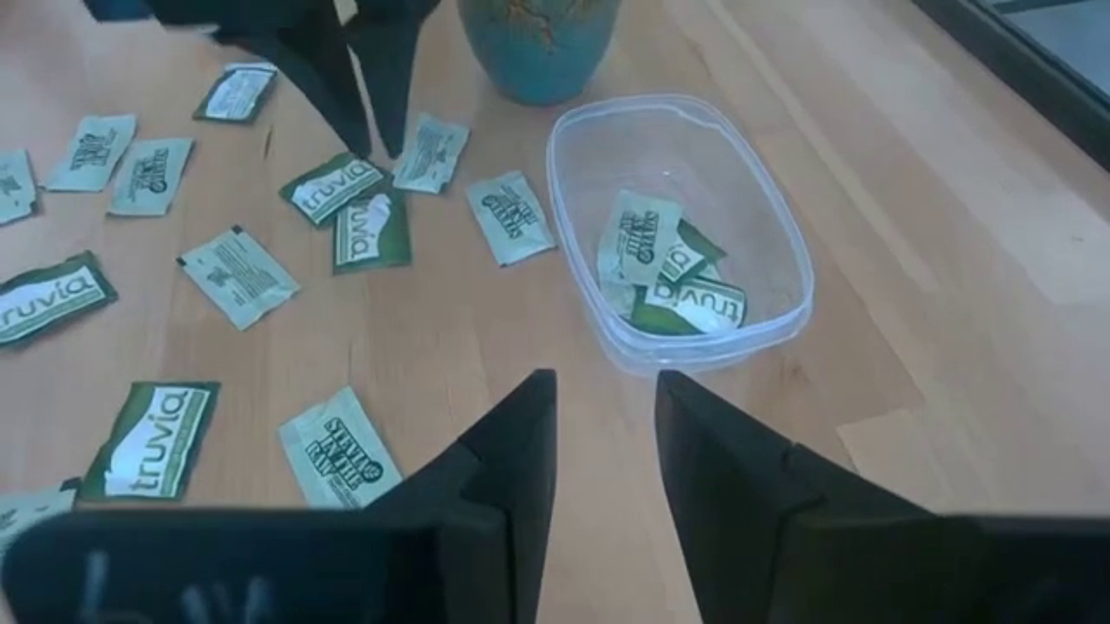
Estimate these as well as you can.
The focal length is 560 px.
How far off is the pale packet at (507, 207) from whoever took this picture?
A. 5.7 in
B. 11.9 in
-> B.
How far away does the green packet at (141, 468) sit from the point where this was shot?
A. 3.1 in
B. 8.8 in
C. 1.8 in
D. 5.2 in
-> B.
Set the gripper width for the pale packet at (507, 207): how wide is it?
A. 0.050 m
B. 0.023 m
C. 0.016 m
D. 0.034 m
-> D.
